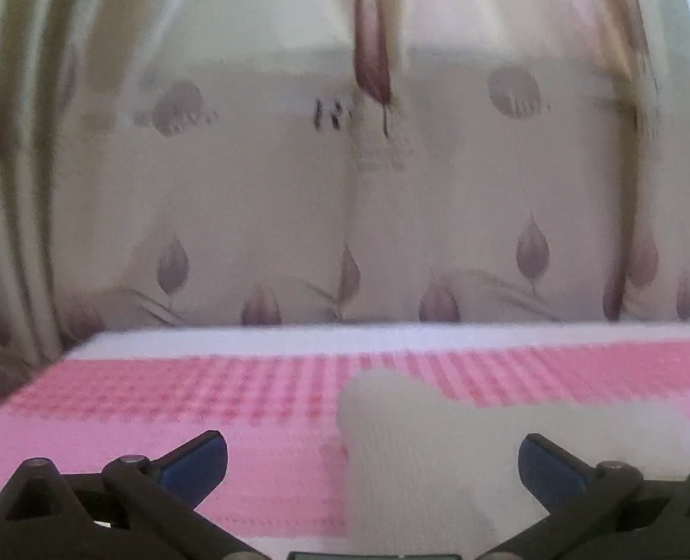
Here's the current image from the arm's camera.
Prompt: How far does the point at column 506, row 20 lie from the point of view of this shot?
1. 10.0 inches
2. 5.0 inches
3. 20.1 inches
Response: 3

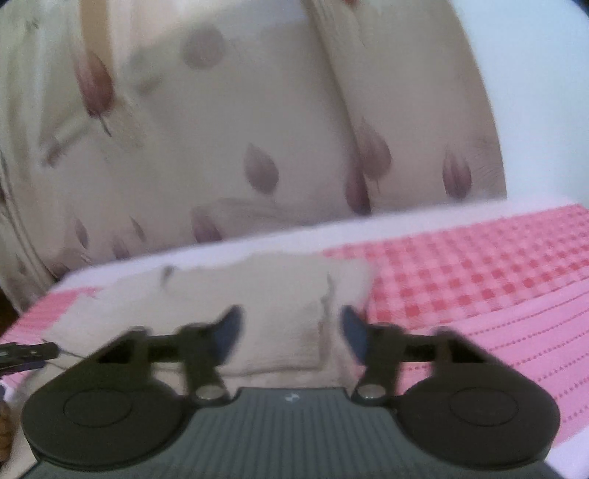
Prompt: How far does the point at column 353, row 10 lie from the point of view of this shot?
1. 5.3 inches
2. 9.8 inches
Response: 2

